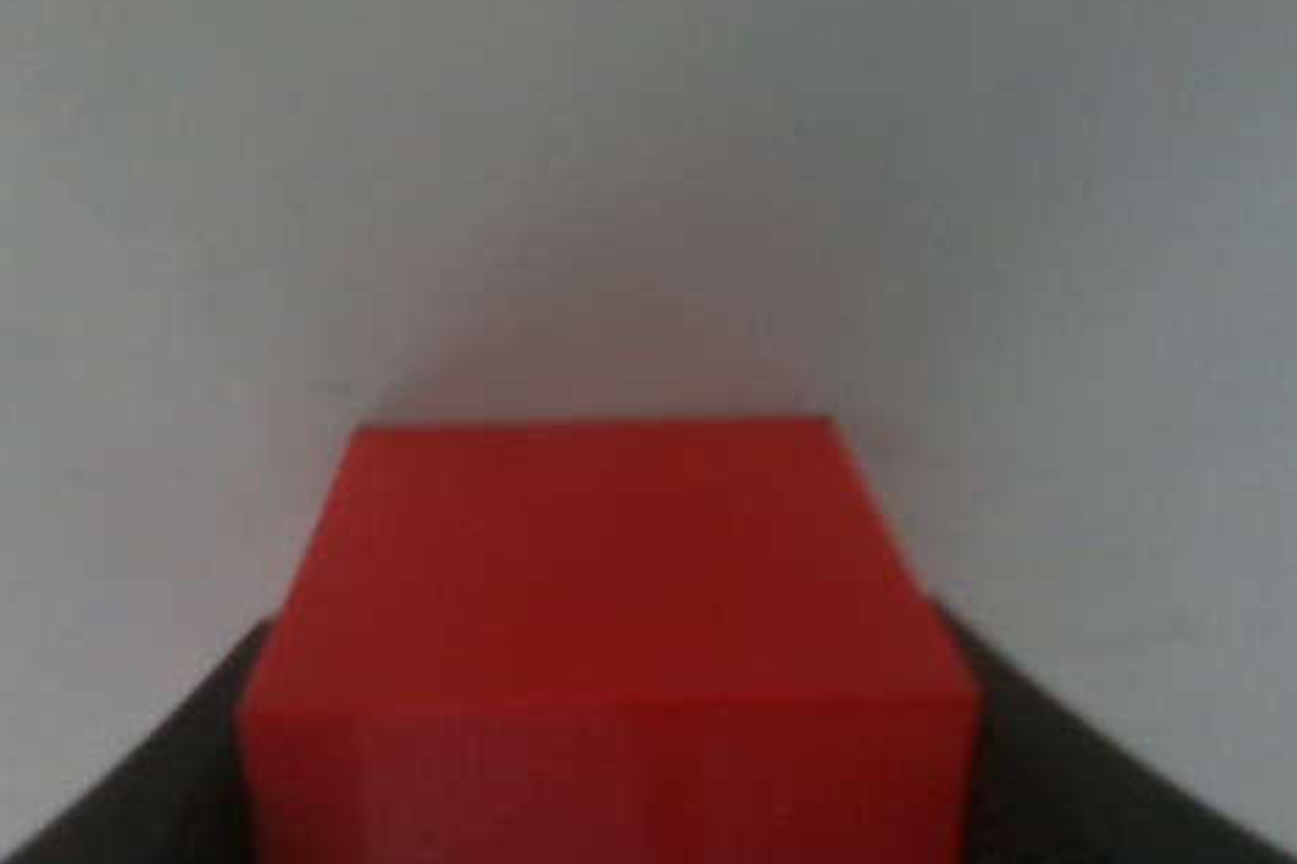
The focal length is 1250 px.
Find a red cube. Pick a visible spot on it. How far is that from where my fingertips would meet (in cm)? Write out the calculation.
Where the fingertips would meet: at (625, 700), depth ~ 11.9 cm
Red cube: at (612, 684), depth ~ 8.8 cm
Ahead = object depth - fingertip depth = 8.8 - 11.9 = -3.1 cm
Right of the fingertips ~ -0.2 cm
Down from the fingertips ~ -0.9 cm
Straight-line distance = sqrt(ahead**2 + right**2 + down**2) = sqrt((-3.1)**2 + (-0.2)**2 + (-0.9)**2) = 3.2 cm
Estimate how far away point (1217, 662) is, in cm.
14.9
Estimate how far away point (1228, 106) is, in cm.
12.5
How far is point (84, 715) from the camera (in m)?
0.142
